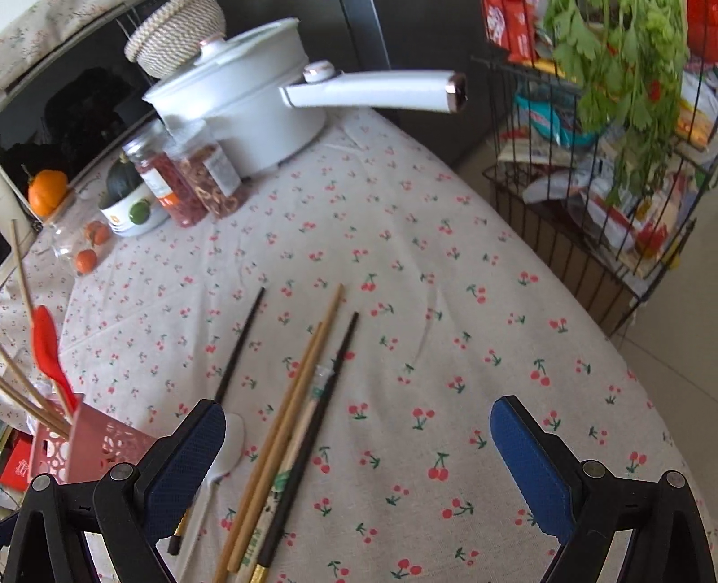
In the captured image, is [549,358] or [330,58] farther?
[330,58]

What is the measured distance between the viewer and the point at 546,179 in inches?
14.22

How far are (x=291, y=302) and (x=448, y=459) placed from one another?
18.1 centimetres

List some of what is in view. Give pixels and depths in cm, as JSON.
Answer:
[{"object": "loose chopsticks", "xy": [287, 431], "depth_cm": 21.5}, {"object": "basket", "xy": [90, 440], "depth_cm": 15.0}]

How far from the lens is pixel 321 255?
30.7 centimetres

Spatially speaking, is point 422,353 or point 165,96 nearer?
point 422,353

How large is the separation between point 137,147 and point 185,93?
86 mm

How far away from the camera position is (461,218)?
0.287 m

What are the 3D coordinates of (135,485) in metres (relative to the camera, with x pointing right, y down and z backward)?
(-0.056, 0.046, -0.059)

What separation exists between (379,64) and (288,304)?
1.577 feet

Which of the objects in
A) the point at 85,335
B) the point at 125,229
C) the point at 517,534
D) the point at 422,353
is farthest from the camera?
the point at 125,229

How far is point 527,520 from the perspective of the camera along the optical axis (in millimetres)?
139

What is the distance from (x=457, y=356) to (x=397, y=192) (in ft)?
0.623

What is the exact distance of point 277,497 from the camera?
18.9 cm

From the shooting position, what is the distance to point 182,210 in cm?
38.2

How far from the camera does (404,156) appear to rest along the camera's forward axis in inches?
14.40

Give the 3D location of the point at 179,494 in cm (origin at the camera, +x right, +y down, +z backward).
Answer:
(-5.1, 5.4, -7.1)

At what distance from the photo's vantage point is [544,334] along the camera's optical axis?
0.203 m
